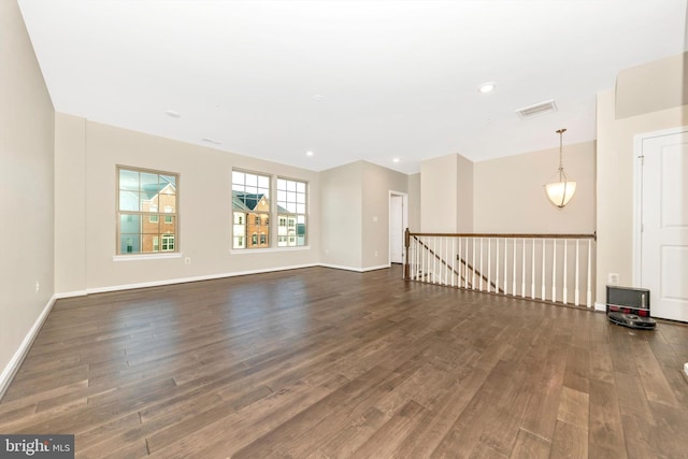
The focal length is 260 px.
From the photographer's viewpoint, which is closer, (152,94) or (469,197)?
(152,94)

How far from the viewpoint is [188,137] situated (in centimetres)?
489

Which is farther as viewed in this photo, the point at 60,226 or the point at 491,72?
the point at 60,226

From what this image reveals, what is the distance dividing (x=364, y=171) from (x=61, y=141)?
545 centimetres

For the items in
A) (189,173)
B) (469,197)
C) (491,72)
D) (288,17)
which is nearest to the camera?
(288,17)

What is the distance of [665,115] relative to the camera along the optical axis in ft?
9.56

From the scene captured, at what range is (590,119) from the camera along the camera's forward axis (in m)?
4.05

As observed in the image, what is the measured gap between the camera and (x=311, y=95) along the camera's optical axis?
3365 mm

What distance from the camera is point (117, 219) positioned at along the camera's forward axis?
4477 mm

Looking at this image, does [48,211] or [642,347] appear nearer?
[642,347]

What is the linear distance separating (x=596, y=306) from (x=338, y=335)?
3283 millimetres

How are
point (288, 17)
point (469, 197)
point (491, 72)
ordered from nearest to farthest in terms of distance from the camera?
point (288, 17), point (491, 72), point (469, 197)

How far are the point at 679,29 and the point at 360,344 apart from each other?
399 cm

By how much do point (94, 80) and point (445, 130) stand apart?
4947 mm

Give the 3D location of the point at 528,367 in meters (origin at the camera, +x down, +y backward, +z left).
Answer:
(1.03, -1.95, -1.38)

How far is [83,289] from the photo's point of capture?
403 centimetres

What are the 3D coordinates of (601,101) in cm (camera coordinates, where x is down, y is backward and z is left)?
(-160, -326, -323)

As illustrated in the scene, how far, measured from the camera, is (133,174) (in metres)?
4.68

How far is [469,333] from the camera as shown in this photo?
8.47 feet

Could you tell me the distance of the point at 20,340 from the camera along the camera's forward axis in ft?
7.04

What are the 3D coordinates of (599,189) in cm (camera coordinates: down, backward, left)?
(-51, -330, -324)

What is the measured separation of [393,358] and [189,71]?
3598 mm

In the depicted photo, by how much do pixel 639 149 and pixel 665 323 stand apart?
1.96 metres
